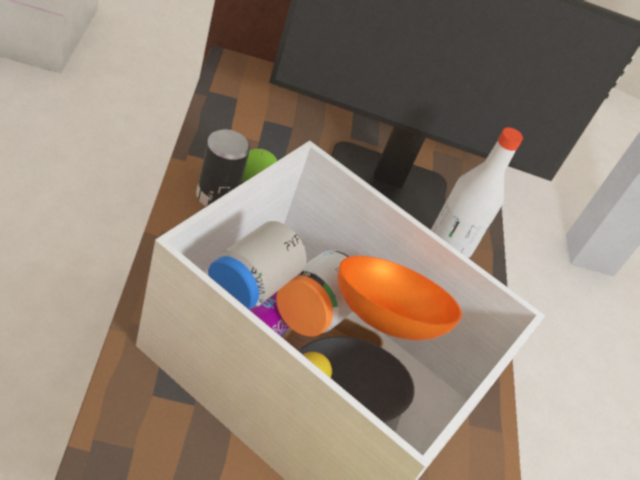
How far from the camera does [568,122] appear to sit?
4.290 feet

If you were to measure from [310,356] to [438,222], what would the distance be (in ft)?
1.20

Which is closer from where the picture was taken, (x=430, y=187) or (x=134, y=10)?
(x=430, y=187)

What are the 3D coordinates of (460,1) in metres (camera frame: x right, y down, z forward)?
(0.204, -0.347, 1.203)

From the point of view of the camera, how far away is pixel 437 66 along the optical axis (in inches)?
50.57

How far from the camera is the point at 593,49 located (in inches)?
47.80

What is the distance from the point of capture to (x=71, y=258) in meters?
2.07

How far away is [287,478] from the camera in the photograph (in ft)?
3.45

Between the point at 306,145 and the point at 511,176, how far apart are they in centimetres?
174.7

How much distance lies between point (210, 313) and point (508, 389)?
0.52 meters

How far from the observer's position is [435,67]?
1286mm

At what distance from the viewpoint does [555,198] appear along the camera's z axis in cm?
276.0

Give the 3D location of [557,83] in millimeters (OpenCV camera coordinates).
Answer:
(363, -239, 1264)

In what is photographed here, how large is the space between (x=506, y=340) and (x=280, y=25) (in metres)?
0.79

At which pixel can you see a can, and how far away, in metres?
[222,165], 1.262 metres

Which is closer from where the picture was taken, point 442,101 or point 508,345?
point 508,345

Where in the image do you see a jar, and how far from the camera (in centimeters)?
[259, 263], 98.4 centimeters

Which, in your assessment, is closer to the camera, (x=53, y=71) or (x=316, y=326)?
(x=316, y=326)

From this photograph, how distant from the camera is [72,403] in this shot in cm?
180.9
